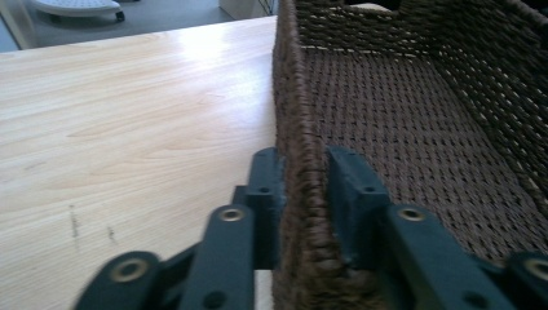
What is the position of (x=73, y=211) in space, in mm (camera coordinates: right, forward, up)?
(-149, 206, -41)

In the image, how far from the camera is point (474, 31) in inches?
13.22

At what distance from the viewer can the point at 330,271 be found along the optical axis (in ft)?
0.26

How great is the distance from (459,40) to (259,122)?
28.9 centimetres

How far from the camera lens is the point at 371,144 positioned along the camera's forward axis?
28.9cm

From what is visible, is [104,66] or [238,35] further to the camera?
[238,35]

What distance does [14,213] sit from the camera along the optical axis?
0.653ft

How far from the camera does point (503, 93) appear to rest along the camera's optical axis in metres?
0.29

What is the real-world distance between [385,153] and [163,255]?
0.22m

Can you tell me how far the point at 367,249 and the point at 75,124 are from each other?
0.29 meters

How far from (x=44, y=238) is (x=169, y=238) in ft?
0.27

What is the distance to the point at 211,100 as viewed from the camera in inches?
12.56

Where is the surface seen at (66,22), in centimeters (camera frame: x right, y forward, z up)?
(-117.2, 156.8, 74.8)

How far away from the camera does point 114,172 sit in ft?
0.77

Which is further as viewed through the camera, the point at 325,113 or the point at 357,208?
the point at 325,113

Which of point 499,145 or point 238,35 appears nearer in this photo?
point 499,145

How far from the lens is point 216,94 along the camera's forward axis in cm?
32.7
